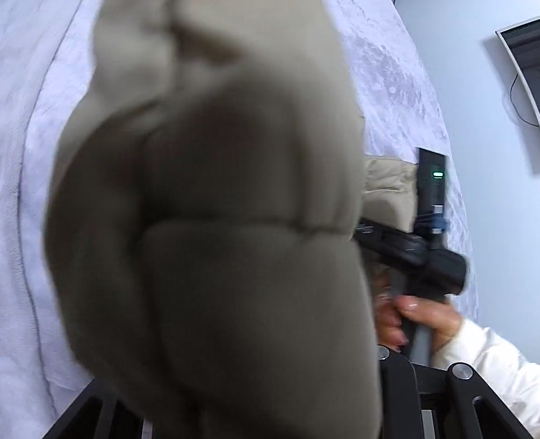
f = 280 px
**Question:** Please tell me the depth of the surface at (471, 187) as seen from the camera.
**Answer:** 44.4 inches

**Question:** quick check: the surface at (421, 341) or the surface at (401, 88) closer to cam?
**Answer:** the surface at (421, 341)

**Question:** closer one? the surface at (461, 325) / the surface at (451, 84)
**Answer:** the surface at (461, 325)

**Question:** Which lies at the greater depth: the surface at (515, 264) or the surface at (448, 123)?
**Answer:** the surface at (448, 123)

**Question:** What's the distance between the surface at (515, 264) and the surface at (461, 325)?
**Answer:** 47.4 inches

